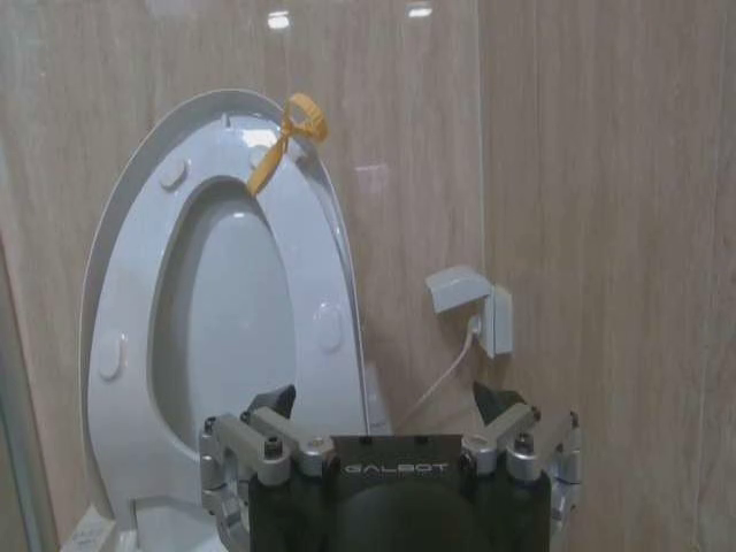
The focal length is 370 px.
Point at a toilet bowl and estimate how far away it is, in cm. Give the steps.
Position in the image: (219, 298)
Endpoints: (79, 347), (354, 294)
Apparent size = √((354 − 79)² + (347 − 294)²) = 280 px
Physical size ≈ 39.6 cm
Distance from the camera = focal length × physical size / apparent size = 370 × 39.6 / 280 = 52.3 cm
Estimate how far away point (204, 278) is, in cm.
55.9
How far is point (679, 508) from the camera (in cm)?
33.6
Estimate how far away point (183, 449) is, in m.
0.50
